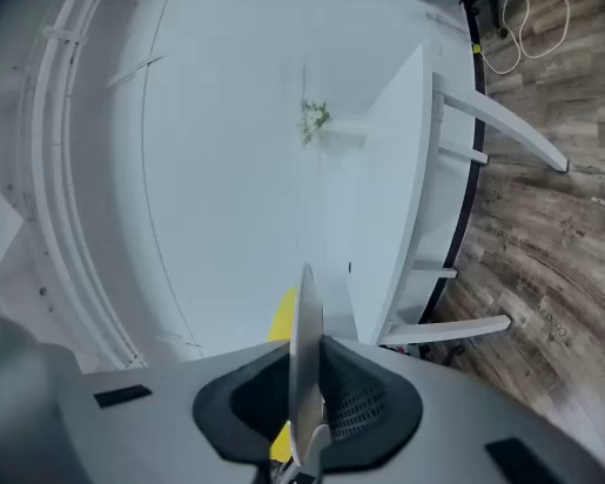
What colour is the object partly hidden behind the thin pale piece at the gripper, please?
Bright yellow
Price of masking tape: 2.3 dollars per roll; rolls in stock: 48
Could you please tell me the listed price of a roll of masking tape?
The masking tape is listed at 2.3 dollars per roll.
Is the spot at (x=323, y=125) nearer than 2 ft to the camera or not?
No
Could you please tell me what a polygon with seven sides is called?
A heptagon
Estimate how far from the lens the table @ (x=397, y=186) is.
1.4 ft
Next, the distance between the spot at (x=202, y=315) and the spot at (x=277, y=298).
2.7 ft
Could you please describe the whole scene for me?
This is a wide-angle, sideways view of a room with pale walls and a wood-look floor. A table with angled legs stands near the wall, with a small leafy plant at its far side. At the bottom edge, a dark-padded gripper surrounds a thin, upright pale object.
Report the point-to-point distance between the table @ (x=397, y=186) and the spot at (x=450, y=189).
2.7 ft
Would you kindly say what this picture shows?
It shows a gripper's sideways, wide-angle view of a room with some furniture and a bit of greenery.
